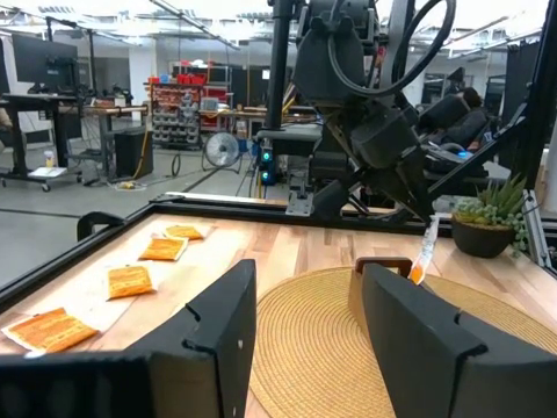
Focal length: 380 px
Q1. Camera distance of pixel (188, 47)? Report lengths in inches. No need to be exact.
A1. around 188 inches

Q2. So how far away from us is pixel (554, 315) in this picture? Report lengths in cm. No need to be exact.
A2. around 48 centimetres

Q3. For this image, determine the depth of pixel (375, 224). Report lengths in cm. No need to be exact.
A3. around 73 centimetres

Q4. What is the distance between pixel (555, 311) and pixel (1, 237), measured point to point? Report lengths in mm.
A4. around 3004 millimetres

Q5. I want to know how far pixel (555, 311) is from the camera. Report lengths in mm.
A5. around 488 millimetres

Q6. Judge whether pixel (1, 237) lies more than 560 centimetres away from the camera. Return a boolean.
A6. false

